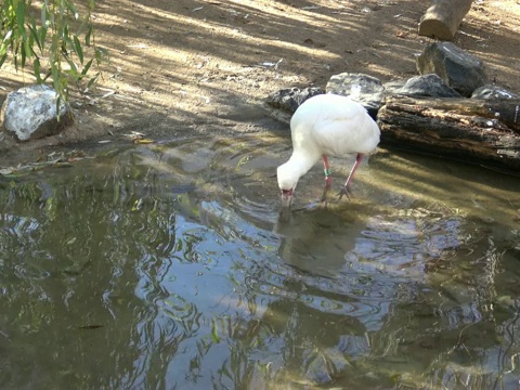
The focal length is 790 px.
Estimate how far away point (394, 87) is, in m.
7.672
